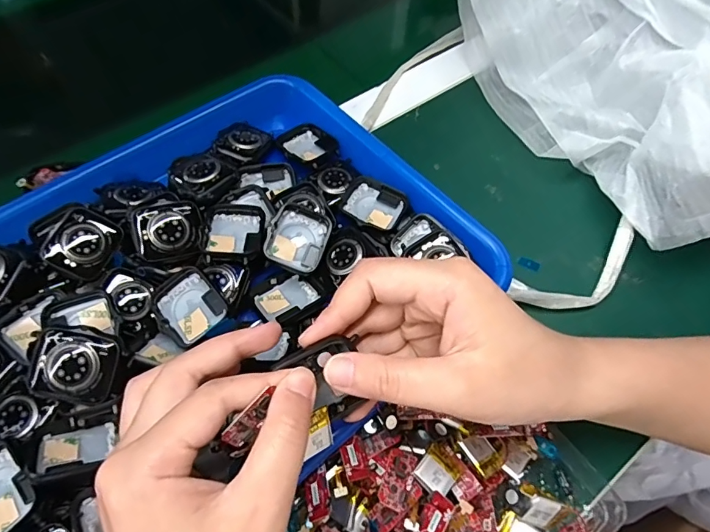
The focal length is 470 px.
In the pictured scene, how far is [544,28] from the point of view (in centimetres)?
36.9

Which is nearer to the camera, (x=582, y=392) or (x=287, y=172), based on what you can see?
(x=582, y=392)

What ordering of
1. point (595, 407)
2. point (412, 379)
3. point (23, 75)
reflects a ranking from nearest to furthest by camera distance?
point (412, 379), point (595, 407), point (23, 75)

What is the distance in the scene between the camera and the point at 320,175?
0.33m

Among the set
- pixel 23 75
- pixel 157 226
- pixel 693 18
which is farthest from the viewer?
pixel 23 75

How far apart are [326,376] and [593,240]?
25.4cm

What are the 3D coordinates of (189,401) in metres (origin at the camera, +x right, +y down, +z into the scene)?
(-0.063, 0.051, 0.174)

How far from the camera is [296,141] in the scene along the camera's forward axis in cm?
35.9

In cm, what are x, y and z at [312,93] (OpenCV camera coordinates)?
(-3.3, -13.3, 35.9)

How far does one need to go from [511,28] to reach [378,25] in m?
0.94

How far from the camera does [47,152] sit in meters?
0.99

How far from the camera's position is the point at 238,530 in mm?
155

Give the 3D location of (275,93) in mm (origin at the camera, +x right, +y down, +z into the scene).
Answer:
(-62, -134, 361)

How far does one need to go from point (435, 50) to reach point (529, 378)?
1.178 ft

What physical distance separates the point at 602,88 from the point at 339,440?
32.3 cm

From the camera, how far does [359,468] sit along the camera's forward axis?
0.24m

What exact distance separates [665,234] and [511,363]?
0.20 meters

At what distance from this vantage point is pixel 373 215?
319 millimetres

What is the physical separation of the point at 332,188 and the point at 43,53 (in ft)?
3.14

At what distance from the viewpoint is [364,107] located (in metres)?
0.40

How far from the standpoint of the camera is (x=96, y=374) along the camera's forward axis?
9.05 inches

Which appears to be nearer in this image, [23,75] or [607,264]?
[607,264]

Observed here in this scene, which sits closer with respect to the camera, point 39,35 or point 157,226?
point 157,226
